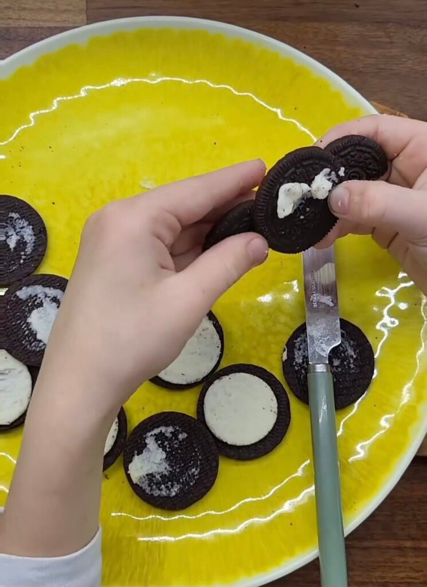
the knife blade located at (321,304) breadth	0.6 inches.
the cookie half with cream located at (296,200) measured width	1.8 inches.
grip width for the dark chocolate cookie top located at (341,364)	1.7 inches.
